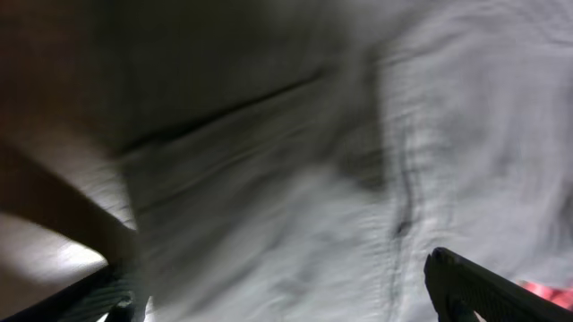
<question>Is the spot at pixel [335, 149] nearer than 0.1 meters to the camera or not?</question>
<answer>Nope</answer>
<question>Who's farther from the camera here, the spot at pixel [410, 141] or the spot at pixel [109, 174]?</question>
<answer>The spot at pixel [410, 141]</answer>
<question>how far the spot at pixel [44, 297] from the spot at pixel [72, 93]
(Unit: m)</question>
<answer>0.060 meters</answer>
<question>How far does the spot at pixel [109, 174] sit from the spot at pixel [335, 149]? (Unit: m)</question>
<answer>0.090 meters</answer>
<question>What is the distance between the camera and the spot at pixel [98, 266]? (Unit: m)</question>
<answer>0.090 meters</answer>
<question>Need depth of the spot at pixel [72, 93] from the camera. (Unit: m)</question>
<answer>0.074 meters</answer>
